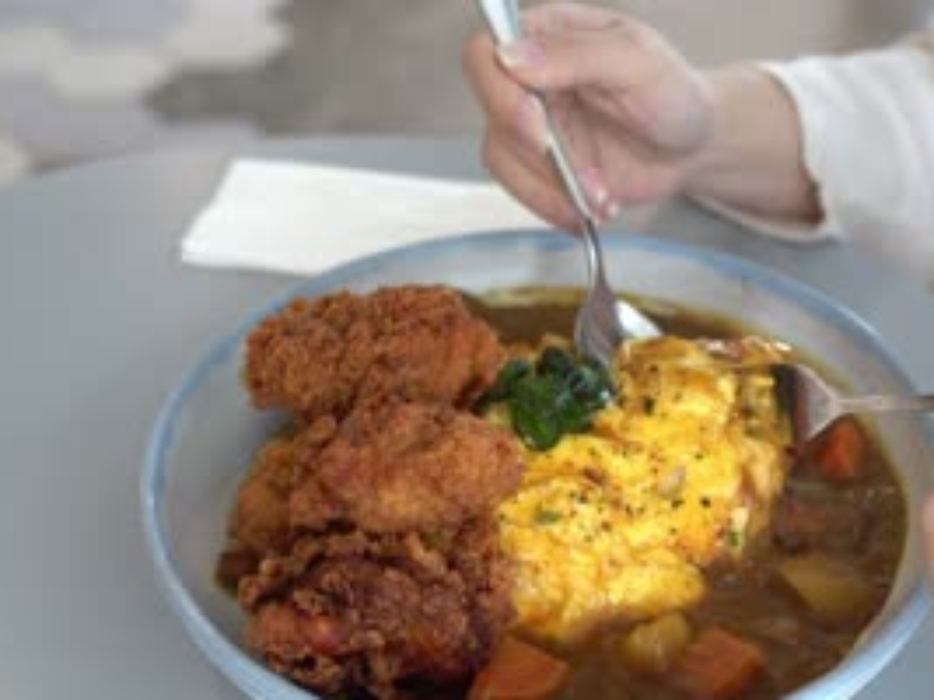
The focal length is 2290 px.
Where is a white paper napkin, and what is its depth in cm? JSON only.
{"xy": [334, 215], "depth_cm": 93.0}
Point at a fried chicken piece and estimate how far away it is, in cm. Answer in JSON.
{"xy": [379, 610], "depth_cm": 67.9}
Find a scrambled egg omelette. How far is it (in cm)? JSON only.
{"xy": [648, 488], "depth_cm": 76.4}
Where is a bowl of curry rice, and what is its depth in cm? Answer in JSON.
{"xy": [536, 512], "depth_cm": 74.7}
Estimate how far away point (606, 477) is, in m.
0.764
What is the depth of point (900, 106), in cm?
94.8
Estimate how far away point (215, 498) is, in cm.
74.6
